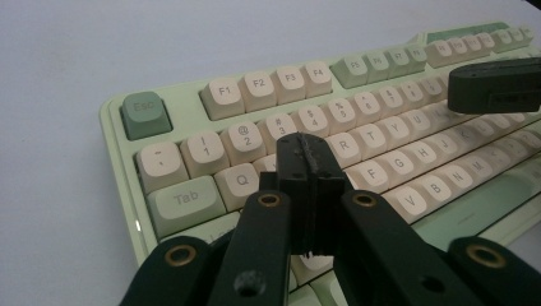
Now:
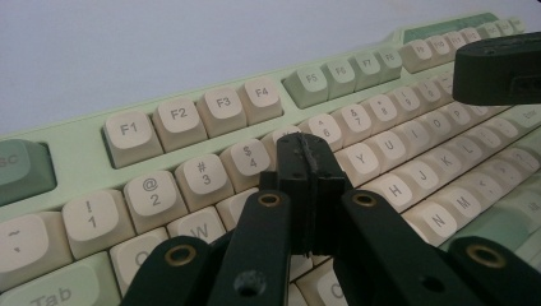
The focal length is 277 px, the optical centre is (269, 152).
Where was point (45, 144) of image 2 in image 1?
[162, 100]
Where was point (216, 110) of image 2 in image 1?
[285, 82]
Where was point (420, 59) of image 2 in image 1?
[442, 56]
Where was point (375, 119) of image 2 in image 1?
[405, 99]
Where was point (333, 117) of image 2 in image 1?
[373, 95]
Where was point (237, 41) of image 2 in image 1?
[283, 37]
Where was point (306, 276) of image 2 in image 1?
hidden
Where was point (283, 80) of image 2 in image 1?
[331, 67]
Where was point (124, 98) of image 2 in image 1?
[196, 77]
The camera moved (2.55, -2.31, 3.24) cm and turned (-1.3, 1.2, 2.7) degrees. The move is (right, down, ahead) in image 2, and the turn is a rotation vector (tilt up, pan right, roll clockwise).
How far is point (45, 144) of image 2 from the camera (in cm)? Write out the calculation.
Same point in image 1: (162, 100)
Lens distortion: small
With the camera's turn undone = (162, 100) rotated by (1.3, -1.2, -2.7) degrees = (152, 98)
Parallax in x = 152 - 45 = 107 px
Pixels from centre = 152 - 269 = -117 px
Depth = (focal length · move right - pixels from centre · move ahead) / parallax = (277 · 2.55 - (-117) · 3.24) / 107 = (706.35 - (-379.08)) / 107 = 1085.43 / 107 = 10.1 cm
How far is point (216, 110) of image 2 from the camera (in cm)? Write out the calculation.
Same point in image 1: (285, 82)
Lens distortion: small
With the camera's turn undone = (285, 82) rotated by (1.3, -1.2, -2.7) degrees = (276, 75)
Parallax in x = 276 - 216 = 60 px
Pixels from centre = 276 - 269 = 7 px
Depth = (focal length · move right - pixels from centre · move ahead) / parallax = (277 · 2.55 - 7 · 3.24) / 60 = (706.35 - 22.68) / 60 = 683.67 / 60 = 11.4 cm
